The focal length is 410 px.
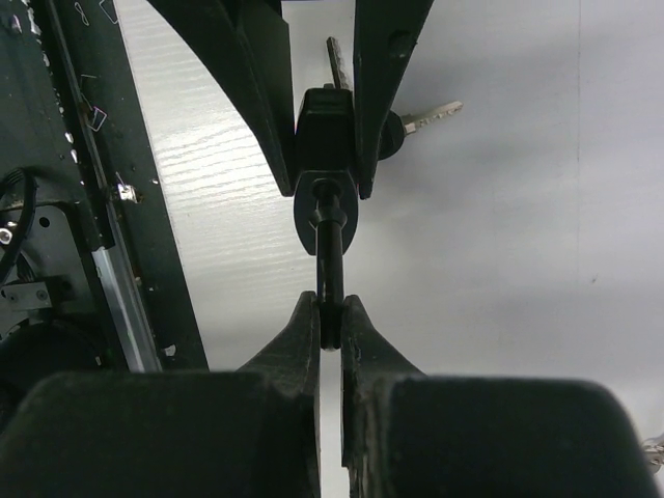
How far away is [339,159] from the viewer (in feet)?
0.490

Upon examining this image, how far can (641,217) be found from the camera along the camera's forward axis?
23.2 cm

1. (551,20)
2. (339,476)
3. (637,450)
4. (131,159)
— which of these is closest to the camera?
(637,450)

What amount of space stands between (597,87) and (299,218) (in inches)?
7.12

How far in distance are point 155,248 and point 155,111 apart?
88mm

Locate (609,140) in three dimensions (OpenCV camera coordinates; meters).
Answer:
(0.151, -0.062, 0.221)

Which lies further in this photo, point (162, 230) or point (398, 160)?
point (162, 230)

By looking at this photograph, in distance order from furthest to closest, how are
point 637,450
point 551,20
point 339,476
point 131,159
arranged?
point 339,476, point 131,159, point 551,20, point 637,450

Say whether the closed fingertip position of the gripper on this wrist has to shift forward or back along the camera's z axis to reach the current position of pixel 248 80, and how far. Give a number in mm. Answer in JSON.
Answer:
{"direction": "back", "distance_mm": 22}

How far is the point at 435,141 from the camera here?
0.737 ft

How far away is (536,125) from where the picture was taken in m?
0.220

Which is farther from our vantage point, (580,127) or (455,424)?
(580,127)

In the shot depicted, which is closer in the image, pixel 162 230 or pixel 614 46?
pixel 614 46

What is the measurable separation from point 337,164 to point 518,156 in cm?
12.9

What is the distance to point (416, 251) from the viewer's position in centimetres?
24.2

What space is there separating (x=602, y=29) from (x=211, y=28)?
8.01 inches

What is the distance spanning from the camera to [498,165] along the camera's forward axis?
0.744 ft

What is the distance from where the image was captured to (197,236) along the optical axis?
24.6 centimetres

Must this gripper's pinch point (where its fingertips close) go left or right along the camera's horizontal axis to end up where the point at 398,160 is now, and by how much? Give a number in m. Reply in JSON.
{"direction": "right", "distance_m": 0.036}

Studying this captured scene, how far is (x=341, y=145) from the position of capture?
0.151 m

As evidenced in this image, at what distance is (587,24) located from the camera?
206 mm

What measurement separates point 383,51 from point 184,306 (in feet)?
0.725

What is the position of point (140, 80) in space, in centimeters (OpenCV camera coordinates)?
(-10.7, -9.5, 22.1)

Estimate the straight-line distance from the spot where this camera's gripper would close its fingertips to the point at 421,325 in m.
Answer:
0.122

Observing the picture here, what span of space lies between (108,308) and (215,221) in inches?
3.71

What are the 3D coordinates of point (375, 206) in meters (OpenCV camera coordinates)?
(0.023, -0.027, 0.236)

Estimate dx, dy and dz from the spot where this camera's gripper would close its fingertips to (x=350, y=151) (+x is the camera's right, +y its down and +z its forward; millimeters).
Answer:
(6, -57, 3)
